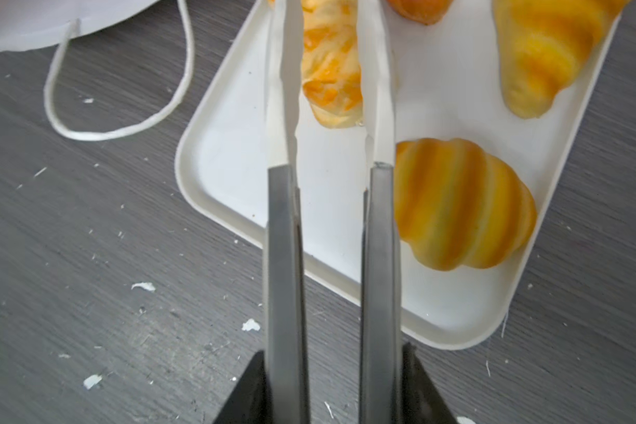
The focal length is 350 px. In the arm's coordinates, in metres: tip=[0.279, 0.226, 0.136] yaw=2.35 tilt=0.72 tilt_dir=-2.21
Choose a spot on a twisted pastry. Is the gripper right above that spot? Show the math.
Twisted pastry: pixel (329, 36)
Where the gripper would land: (359, 307)
Offset right in the image ≈ -0.009 m
Offset up in the image ≈ 0.141 m
Image right, in the arm's axes = (cos(yaw), sin(yaw)) = (cos(2.35), sin(2.35)) = (-0.703, 0.711)
Image up, in the arm's axes = (-sin(yaw), cos(yaw)) = (-0.711, -0.703)
Move = offset right × image right + offset up × image up = -0.009 × (-0.703, 0.711) + 0.141 × (-0.711, -0.703) = (-0.094, -0.106) m
Target = tip + move = (0.279, 0.226) + (-0.094, -0.106) = (0.185, 0.120) m
Length of the move = √((-0.094)² + (-0.106)²) = 0.142 m
Lined up (within 0.02 m)? 0.142 ≥ 0.02, so no
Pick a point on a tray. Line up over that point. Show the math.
Tray: pixel (230, 155)
Where the gripper would land: (359, 307)
Offset right in the image ≈ -0.085 m
Offset up in the image ≈ 0.092 m
Image right, in the arm's axes = (cos(yaw), sin(yaw)) = (cos(2.35), sin(2.35)) = (-0.703, 0.711)
Image up, in the arm's axes = (-sin(yaw), cos(yaw)) = (-0.711, -0.703)
Move = offset right × image right + offset up × image up = -0.085 × (-0.703, 0.711) + 0.092 × (-0.711, -0.703) = (-0.006, -0.125) m
Target = tip + move = (0.279, 0.226) + (-0.006, -0.125) = (0.273, 0.101) m
Length of the move = √((-0.006)² + (-0.125)²) = 0.125 m
Lined up before moving (within 0.02 m)? 0.125 ≥ 0.02, so no
